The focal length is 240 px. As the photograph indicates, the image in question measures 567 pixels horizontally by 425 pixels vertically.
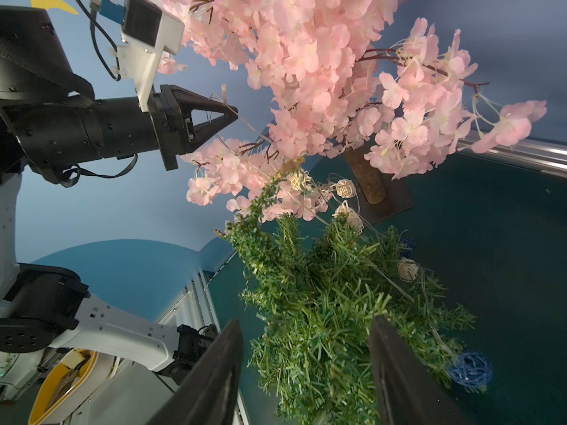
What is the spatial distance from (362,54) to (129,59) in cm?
25.2

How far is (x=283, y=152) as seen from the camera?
38.3 cm

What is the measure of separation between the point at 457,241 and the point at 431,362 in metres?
0.34

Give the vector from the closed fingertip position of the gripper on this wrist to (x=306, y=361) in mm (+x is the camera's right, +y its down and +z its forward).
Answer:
(7, 65, 101)

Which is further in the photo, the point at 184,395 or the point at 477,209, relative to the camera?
the point at 477,209

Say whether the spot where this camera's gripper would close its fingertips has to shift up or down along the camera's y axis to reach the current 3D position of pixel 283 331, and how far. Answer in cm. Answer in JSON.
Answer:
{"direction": "down", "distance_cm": 4.8}

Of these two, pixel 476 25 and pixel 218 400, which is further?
pixel 476 25

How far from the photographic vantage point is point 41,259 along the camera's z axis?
671 mm

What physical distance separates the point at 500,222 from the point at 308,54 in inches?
18.27

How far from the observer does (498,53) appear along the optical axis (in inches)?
13.91

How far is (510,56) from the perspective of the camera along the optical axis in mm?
345

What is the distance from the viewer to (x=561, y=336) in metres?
0.31

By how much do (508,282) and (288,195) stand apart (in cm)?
39.3

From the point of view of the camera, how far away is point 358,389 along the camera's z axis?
7.40 inches

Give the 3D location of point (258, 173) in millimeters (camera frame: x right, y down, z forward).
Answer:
(-36, -56, 358)

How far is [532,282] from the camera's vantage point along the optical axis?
0.36 m

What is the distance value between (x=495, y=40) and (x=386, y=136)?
265 mm

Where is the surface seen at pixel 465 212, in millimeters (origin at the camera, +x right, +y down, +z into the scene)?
(386, 0, 477)

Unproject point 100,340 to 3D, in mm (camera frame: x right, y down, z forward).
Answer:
(-304, 199, 430)

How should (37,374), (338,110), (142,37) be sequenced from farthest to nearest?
(37,374) → (338,110) → (142,37)

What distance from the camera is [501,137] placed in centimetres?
19.6

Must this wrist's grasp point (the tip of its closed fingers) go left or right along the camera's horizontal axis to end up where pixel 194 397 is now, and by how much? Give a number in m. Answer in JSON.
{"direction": "left", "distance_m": 0.037}

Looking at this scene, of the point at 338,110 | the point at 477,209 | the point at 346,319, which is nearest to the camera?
the point at 346,319

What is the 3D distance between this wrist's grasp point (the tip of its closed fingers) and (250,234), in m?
0.09

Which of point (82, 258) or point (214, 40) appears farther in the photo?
point (82, 258)

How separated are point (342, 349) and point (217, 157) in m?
0.29

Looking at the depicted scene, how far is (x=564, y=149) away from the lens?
1.160 ft
